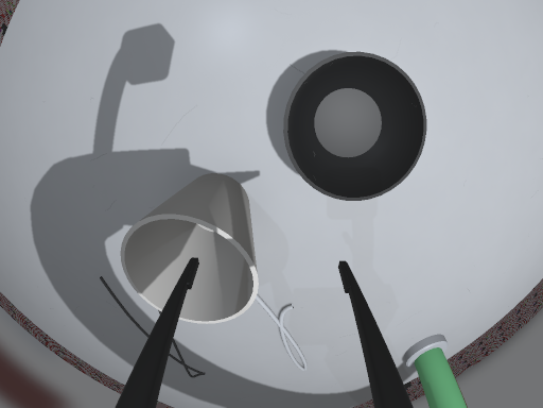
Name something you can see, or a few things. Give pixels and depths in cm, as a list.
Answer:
- bowl (354, 125): 20.0 cm
- cup (184, 240): 21.8 cm

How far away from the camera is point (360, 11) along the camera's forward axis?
6.25 inches

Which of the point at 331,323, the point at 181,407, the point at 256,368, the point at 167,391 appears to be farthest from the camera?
the point at 181,407

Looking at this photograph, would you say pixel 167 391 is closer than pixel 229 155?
No

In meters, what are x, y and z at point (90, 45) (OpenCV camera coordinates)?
(-0.173, -0.151, 0.165)

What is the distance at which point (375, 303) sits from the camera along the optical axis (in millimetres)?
301

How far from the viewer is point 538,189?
0.735 feet

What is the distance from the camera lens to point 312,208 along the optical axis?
0.24 meters

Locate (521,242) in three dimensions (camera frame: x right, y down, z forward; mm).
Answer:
(405, 63, 265)

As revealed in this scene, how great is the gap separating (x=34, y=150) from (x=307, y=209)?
0.33 m

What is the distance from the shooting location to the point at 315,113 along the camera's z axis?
19.6 cm

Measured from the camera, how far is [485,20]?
0.471ft

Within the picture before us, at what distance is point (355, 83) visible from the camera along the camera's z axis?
0.18 m

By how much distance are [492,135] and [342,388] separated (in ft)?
1.75

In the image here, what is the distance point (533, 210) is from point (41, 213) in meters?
0.72

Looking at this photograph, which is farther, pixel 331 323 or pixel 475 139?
pixel 331 323

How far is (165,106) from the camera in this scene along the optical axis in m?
0.20

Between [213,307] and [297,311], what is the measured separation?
16.4 cm
